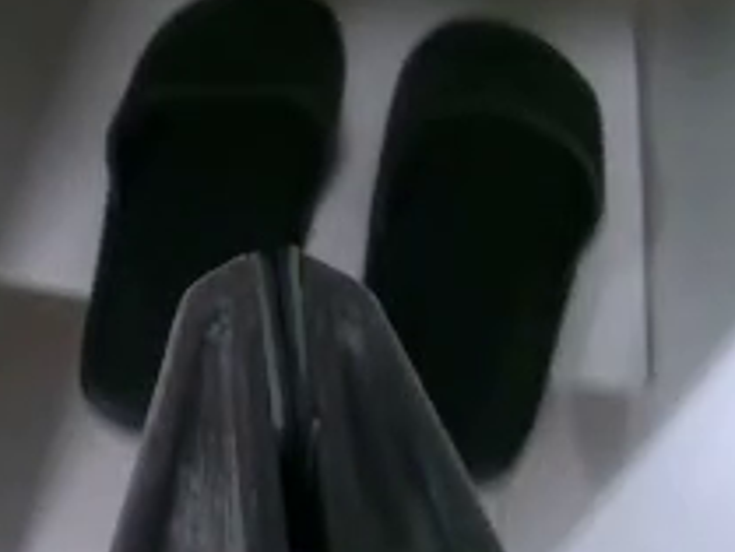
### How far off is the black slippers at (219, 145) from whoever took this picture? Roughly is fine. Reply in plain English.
About 0.47 m.

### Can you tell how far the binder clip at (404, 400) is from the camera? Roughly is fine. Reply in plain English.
I can't see the binder clip here.

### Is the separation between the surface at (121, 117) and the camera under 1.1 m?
yep

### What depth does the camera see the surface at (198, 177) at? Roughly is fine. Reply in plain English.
About 0.47 m from the camera.

